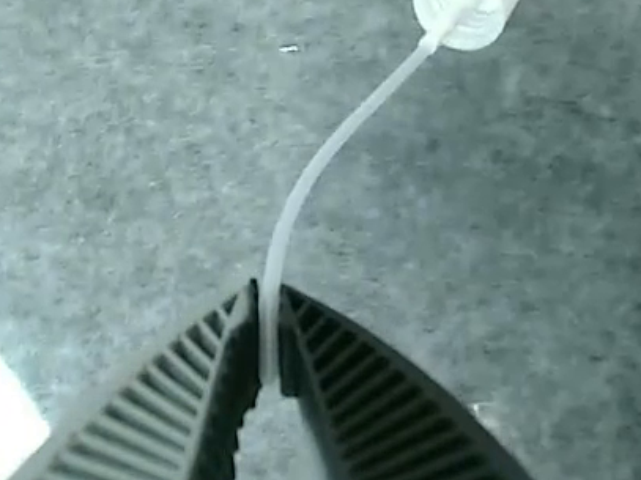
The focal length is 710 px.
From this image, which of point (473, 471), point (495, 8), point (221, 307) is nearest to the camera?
point (473, 471)

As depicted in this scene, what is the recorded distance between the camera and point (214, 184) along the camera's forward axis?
0.654 feet

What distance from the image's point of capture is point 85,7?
0.201m

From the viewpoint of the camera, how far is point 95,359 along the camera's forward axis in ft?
0.664

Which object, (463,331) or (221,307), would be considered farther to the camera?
(463,331)

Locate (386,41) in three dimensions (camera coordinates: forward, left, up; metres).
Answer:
(0.192, -0.018, 0.054)

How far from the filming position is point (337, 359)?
0.358 ft

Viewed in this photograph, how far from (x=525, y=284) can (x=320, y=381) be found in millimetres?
103

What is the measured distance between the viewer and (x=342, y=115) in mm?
193

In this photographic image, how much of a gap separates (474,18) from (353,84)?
0.118 feet

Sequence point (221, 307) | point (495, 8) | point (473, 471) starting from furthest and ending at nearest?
1. point (495, 8)
2. point (221, 307)
3. point (473, 471)

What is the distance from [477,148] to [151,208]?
9.3cm

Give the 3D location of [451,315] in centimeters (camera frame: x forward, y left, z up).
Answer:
(19.5, -3.6, -2.1)

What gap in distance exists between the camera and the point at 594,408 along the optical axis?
0.189 m

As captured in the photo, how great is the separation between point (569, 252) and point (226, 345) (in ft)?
0.373

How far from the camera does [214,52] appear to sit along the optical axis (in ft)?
0.647

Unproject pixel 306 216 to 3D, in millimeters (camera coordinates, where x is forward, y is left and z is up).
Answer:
(198, 4, 7)

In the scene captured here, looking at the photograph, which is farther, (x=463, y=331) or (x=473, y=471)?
(x=463, y=331)

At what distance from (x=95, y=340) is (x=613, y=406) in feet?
0.469

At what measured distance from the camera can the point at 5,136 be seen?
0.207 metres

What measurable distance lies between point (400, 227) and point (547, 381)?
0.057 m

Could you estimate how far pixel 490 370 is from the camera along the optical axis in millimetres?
194
